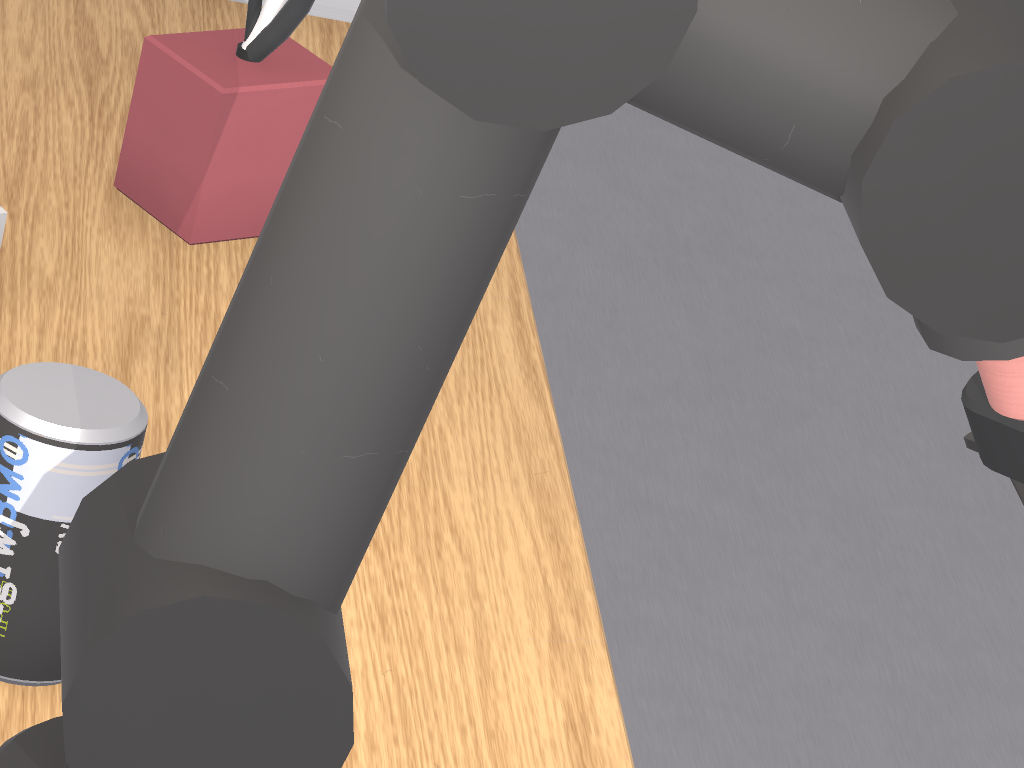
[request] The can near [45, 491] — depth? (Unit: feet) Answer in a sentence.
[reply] The depth is 5.5 ft.
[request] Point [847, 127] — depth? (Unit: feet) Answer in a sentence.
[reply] The depth is 4.8 ft.
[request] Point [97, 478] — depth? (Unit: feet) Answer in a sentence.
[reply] The depth is 5.5 ft.
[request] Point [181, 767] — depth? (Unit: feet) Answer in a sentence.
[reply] The depth is 5.0 ft.
